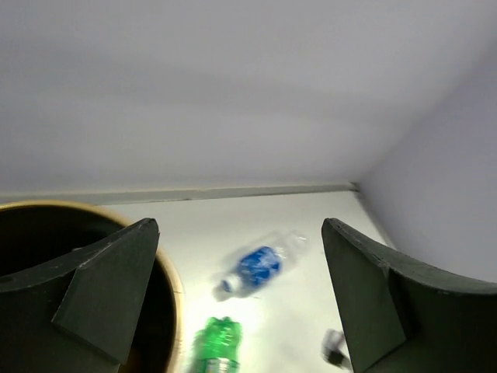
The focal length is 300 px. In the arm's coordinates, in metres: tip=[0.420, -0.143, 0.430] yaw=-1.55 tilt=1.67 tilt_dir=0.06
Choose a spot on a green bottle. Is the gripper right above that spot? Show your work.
Green bottle: pixel (216, 345)
Spot straight below the gripper: (170, 335)
Offset right in the image ~ 0.100 m
Offset up in the image ~ 0.066 m (measured in the arm's xy plane; from this camera angle, the point appears below the landing spot)
Image right, in the arm's axes = (cos(yaw), sin(yaw)) = (cos(-1.55), sin(-1.55)) = (0.021, -1.000)
Image up, in the arm's axes = (-sin(yaw), cos(yaw)) = (1.000, 0.021)
Move = offset right * image right + offset up * image up = 0.100 * (0.021, -1.000) + 0.066 * (1.000, 0.021) = (0.068, -0.099) m
Target = tip + move = (0.420, -0.143) + (0.068, -0.099) = (0.488, -0.242) m
Distance to move = sqrt(0.068**2 + (-0.099)**2) = 0.120 m
Lined up (within 0.02 m)? 0.120 >= 0.02, so no
